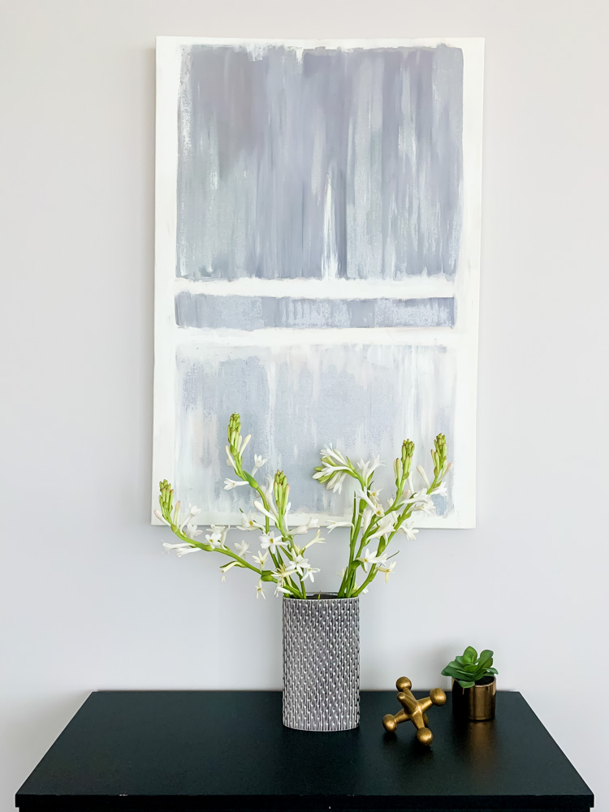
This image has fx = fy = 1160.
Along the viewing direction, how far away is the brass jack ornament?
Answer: ~6.6 ft
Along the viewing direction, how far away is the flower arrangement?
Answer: ~6.7 ft
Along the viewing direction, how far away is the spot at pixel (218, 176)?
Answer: ~7.2 ft
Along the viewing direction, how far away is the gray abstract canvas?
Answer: ~7.2 ft
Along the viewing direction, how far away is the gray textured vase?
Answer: ~6.6 ft
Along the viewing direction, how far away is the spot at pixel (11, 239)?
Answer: ~7.3 ft
